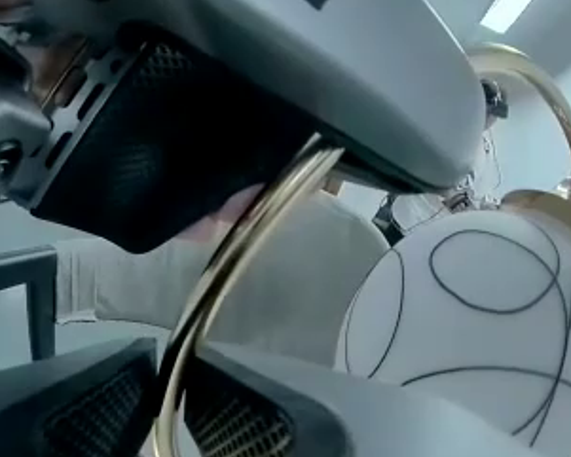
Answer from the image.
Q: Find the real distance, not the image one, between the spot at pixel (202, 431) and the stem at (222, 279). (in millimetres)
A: Estimated: 50 mm.
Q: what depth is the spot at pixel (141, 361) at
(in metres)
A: It's 0.068 m away.
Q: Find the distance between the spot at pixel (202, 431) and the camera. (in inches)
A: Depth: 3.0 in.
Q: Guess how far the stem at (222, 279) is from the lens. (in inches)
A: Roughly 2.8 in from the viewpoint.
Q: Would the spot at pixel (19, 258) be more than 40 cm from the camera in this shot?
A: No
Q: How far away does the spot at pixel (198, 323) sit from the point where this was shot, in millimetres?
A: About 73 mm.
